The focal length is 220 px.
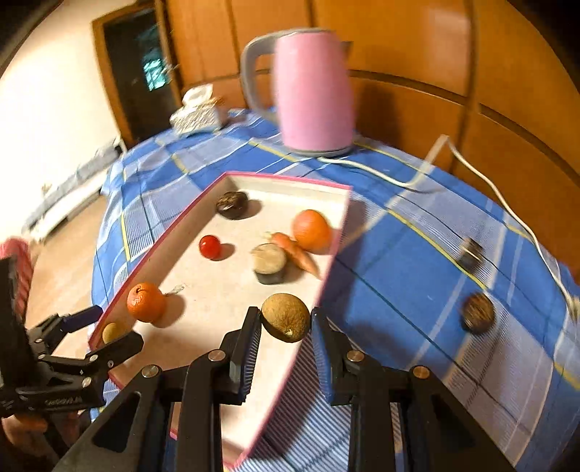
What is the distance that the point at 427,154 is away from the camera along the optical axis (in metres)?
0.345

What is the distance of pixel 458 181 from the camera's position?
0.293 metres

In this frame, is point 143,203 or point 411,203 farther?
point 143,203

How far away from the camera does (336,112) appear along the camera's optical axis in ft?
0.990

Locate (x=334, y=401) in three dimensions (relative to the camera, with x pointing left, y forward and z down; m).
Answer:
(-0.017, 0.062, 0.050)

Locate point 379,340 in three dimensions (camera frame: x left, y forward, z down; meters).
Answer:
(-0.079, 0.163, 0.072)

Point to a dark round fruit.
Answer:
(478, 313)

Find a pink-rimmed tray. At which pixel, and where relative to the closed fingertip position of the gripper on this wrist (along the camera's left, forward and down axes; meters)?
[335,250], offset (-0.041, 0.056, -0.039)

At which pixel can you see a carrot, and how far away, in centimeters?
[297,252], 20.6 centimeters

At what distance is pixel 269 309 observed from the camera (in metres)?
0.112

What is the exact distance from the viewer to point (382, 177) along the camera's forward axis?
30.5cm

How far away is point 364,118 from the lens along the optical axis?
41.0cm

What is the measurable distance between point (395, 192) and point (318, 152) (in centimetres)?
14.8

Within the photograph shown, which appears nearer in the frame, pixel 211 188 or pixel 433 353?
pixel 433 353

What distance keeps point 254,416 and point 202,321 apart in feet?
0.310

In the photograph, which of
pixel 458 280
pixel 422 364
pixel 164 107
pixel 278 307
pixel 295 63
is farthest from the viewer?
pixel 164 107

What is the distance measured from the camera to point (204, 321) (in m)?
0.184

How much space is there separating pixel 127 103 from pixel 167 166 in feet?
10.992

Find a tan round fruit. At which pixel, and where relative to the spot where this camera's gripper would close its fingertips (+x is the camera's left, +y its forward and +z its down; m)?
(286, 318), offset (0.001, -0.021, -0.004)

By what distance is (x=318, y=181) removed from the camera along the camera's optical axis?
0.260 metres

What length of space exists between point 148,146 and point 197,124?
0.237 m
